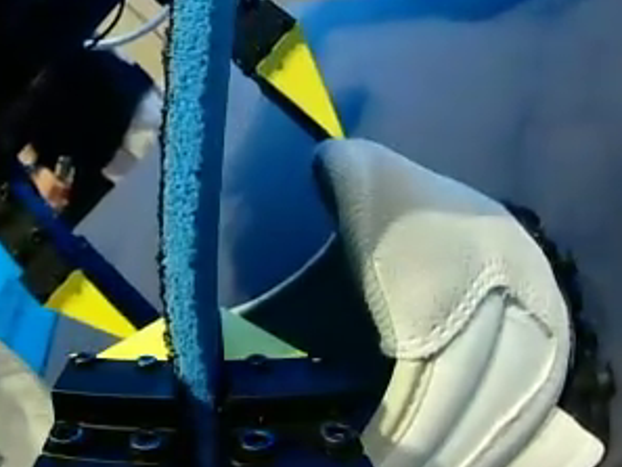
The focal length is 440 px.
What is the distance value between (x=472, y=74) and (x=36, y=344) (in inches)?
22.21

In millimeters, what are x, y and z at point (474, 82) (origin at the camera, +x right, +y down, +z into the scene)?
(116, -95, 276)

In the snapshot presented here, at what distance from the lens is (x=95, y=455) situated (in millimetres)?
65

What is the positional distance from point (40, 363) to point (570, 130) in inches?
22.71

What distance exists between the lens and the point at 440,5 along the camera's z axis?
0.38m

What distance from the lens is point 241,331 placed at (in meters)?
0.10

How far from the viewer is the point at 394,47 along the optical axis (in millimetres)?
395

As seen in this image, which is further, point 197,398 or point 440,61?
point 440,61

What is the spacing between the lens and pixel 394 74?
0.36m

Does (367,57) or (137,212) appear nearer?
(367,57)

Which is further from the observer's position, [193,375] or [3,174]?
[3,174]

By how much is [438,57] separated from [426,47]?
0.106ft

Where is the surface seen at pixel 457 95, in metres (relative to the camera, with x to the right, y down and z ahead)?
(0.104, -0.088, 0.283)

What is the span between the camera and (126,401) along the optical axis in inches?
2.82

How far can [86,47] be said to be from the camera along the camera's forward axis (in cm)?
13.2

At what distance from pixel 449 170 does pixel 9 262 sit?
23.59 inches

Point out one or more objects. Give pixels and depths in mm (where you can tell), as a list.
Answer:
- insole (204, 49): 61 mm
- shoe (459, 323)

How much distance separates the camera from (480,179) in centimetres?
22.7
